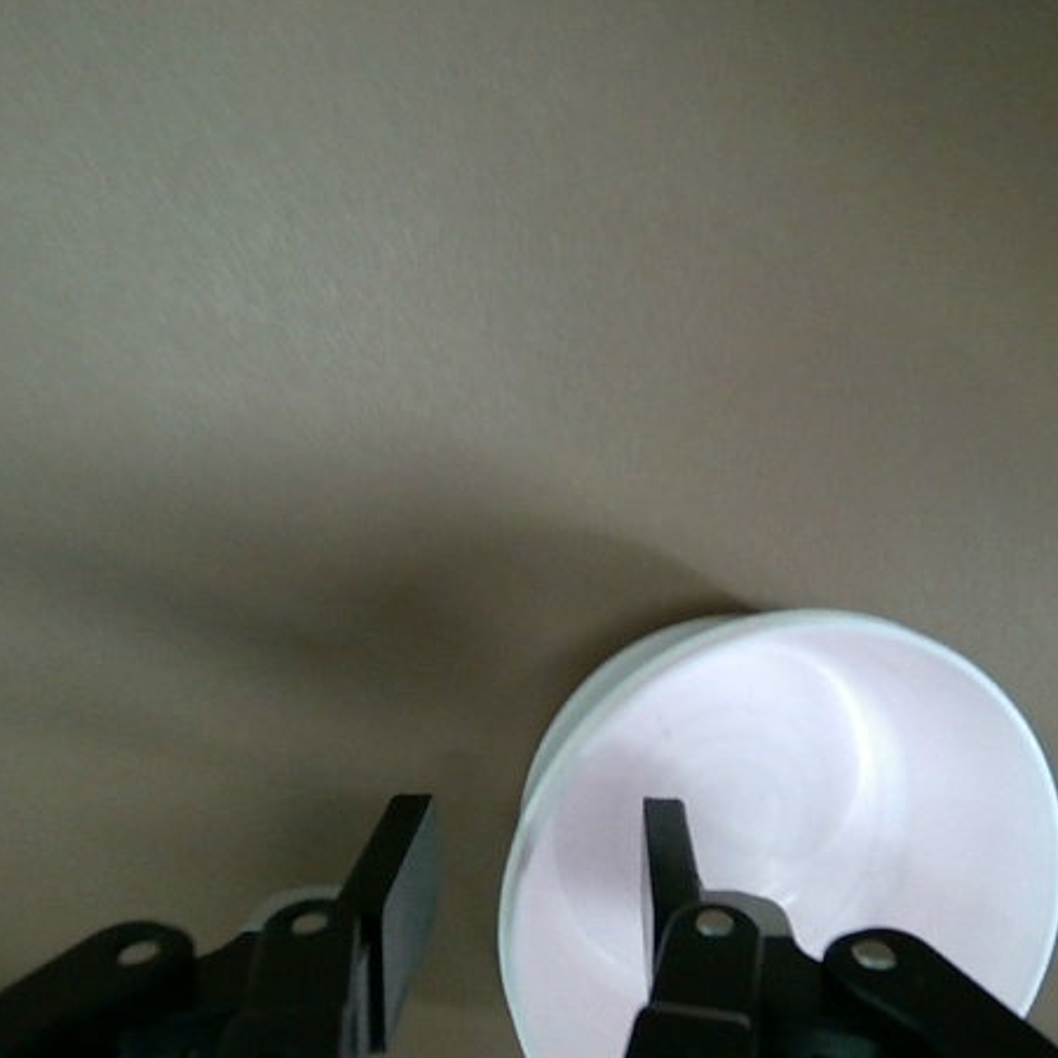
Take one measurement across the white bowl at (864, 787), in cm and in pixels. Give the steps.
Real span ≈ 11.5 cm
Edge pixels: (510, 854), (1054, 795)
Span in pixels = √((1054 − 510)² + (854 − 795)²) = 547 px
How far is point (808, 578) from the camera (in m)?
0.223
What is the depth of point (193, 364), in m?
0.185
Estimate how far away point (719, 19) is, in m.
0.204
